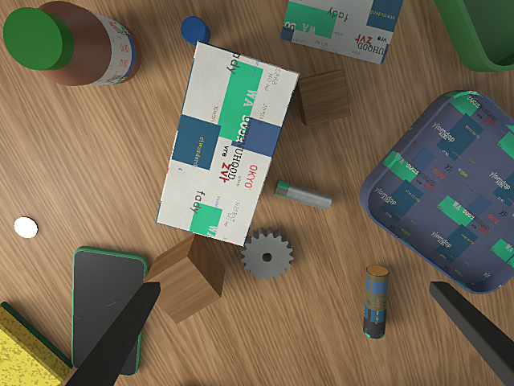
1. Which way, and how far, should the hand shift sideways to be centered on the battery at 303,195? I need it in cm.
2.4 centimetres right
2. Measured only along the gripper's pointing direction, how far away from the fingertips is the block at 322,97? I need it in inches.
about 6.6 inches
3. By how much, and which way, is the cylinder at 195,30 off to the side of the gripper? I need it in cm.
5.9 centimetres left
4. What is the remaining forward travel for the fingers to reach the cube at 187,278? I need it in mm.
about 156 millimetres
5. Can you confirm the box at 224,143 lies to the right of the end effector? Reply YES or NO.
NO
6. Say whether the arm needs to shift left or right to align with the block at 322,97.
right
